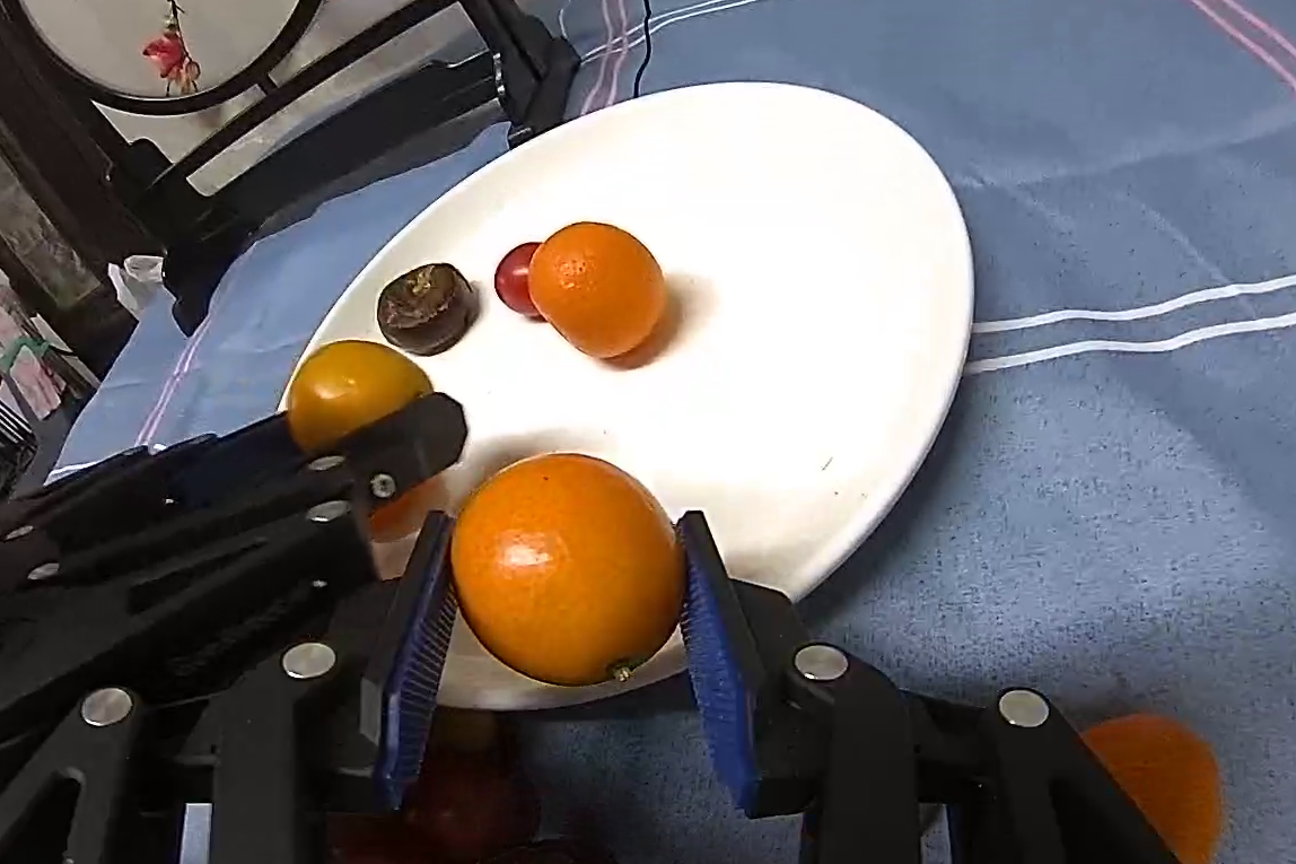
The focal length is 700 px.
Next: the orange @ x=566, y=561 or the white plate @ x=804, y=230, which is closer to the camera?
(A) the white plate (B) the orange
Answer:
(B)
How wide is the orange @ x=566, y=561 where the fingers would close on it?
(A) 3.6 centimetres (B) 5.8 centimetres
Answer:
(A)
